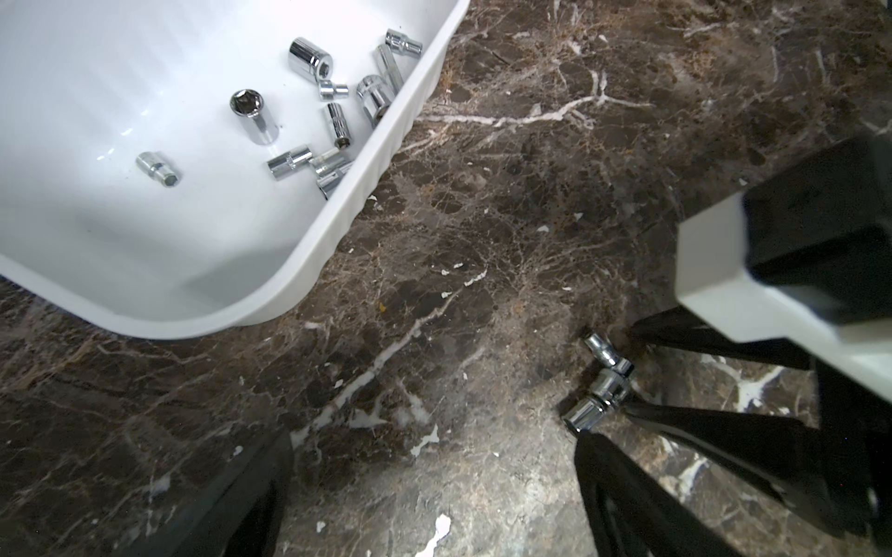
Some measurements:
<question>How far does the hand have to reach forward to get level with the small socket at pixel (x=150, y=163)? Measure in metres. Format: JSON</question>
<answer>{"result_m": 0.119}</answer>
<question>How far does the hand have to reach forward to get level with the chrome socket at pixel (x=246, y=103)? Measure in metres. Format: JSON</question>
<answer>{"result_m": 0.134}</answer>
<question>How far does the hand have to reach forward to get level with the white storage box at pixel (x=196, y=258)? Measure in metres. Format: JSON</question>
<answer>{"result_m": 0.095}</answer>
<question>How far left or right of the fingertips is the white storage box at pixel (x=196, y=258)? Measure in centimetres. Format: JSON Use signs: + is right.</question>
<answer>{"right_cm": -13.3}</answer>
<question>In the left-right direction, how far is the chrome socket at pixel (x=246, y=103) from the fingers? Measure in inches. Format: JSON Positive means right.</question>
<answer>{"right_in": -4.2}</answer>
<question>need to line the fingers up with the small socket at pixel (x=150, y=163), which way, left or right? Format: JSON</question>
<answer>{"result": "left"}</answer>
